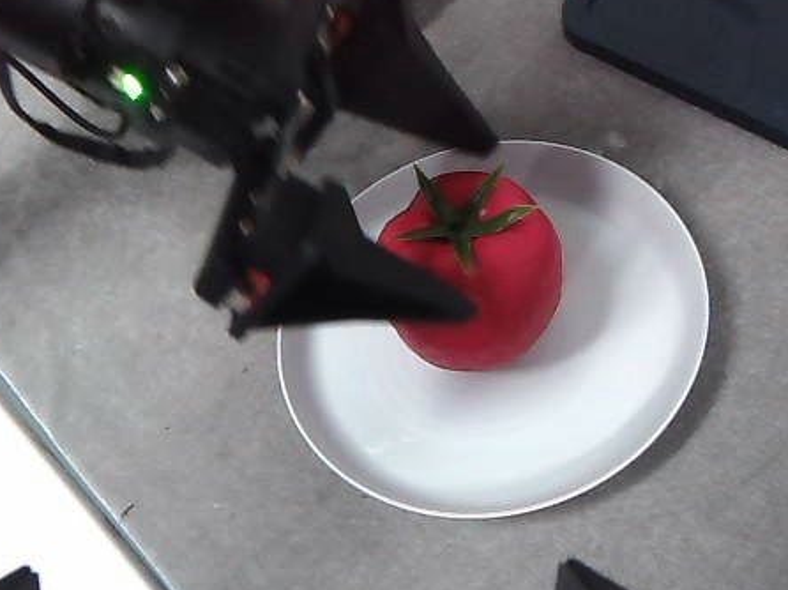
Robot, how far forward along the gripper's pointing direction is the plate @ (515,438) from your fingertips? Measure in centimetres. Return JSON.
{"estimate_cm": 20.8}
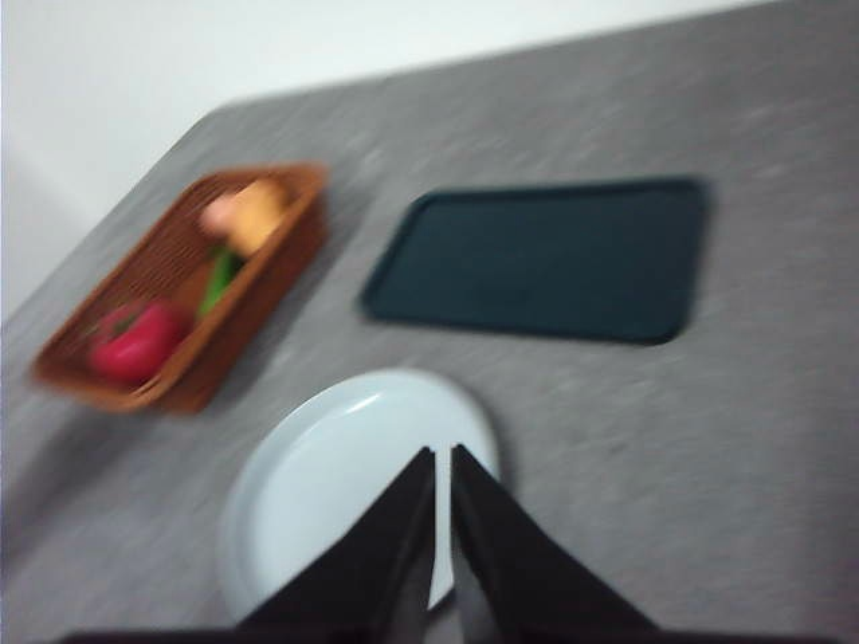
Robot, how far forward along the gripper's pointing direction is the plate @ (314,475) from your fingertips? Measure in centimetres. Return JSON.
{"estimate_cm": 24.6}
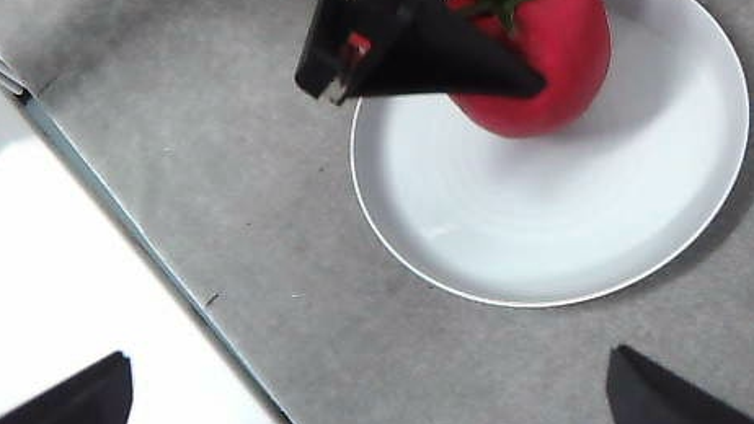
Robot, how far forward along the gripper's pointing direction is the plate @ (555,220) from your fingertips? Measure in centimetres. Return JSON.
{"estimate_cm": 21.4}
